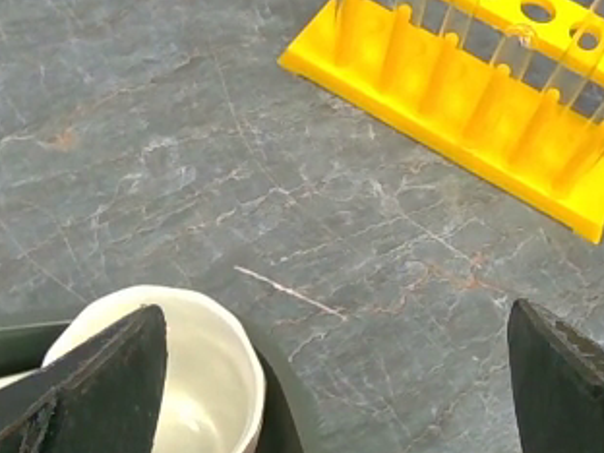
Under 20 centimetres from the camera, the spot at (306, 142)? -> nope
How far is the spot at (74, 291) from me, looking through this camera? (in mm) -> 419 millimetres
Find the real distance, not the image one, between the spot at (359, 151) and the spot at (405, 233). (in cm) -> 6 centimetres
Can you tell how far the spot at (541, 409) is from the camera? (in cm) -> 12 centimetres
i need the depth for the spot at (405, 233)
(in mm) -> 455 millimetres
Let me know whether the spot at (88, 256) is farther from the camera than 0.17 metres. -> yep
